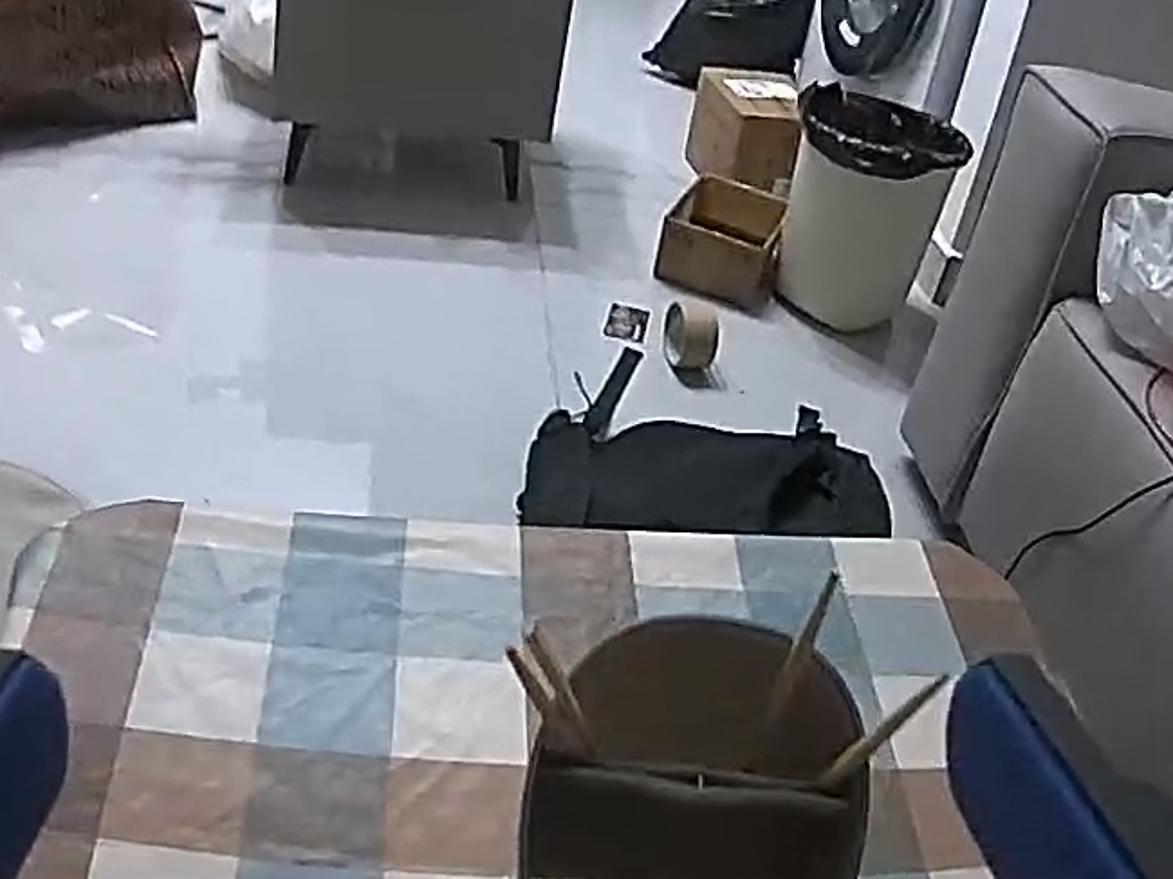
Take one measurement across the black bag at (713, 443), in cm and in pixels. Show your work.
Real size: about 34.9 cm
Edges: (532, 435), (860, 450)
Size in the image = sqrt((860 - 532)^2 + (450 - 435)^2) = 328 px
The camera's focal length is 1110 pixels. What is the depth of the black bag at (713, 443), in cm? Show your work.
Depth = focal length * real size / size in the image = 1110 * 34.9 / 328 = 118.1 cm
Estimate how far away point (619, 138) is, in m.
2.020
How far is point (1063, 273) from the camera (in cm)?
98.5
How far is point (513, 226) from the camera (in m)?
1.679
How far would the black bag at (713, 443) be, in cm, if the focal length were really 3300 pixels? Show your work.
Depth = focal length * real size / size in the image = 3300 * 34.9 / 328 = 351.1 cm
